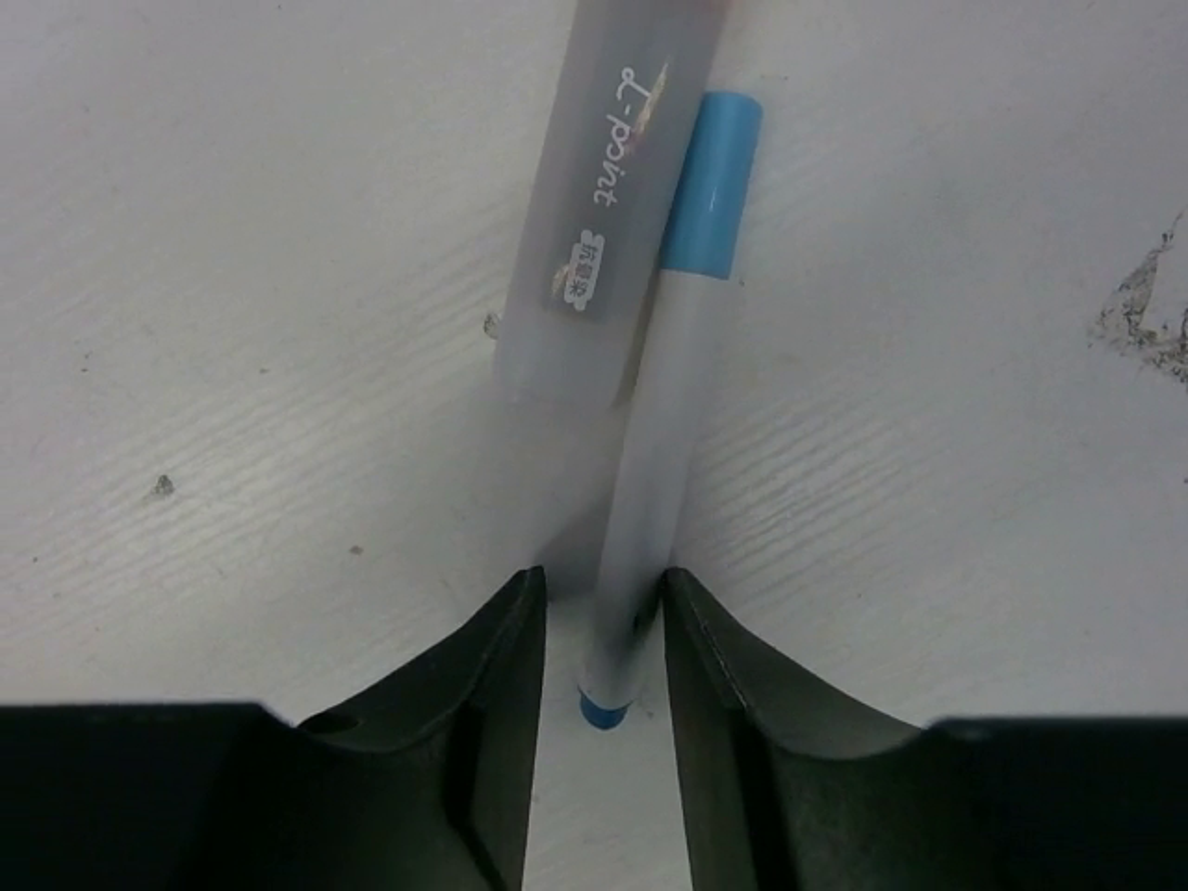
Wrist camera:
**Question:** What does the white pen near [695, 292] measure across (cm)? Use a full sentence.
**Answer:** A grasp on the white pen near [695, 292] requires a jaw opening of about 1.3 centimetres.

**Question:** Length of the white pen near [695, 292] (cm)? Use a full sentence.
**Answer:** Measured end to end, the white pen near [695, 292] is approximately 12.7 centimetres.

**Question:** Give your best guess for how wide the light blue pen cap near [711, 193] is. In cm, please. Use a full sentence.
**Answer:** The real-world width of the light blue pen cap near [711, 193] is close to 1.2 centimetres.

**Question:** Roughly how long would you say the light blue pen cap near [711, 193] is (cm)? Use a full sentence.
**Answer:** In the real world, the longest dimension of the light blue pen cap near [711, 193] is about 3.1 centimetres.

